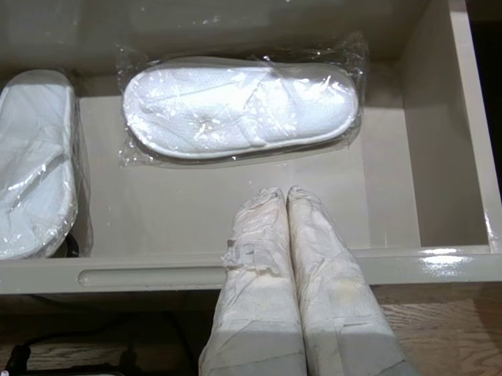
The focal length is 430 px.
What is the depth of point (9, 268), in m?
0.336
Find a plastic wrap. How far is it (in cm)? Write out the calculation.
Location: (220, 106)
Opposite edges: (122, 108), (363, 93)
Size in pixels = sqrt((363 - 122)^2 + (108 - 93)^2) = 241 px
True size: about 28.9 cm
Distance = focal length * true size / size in pixels = 430 * 28.9 / 241 = 51.6 cm
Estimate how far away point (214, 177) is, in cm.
52.9
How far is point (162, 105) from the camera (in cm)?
51.3
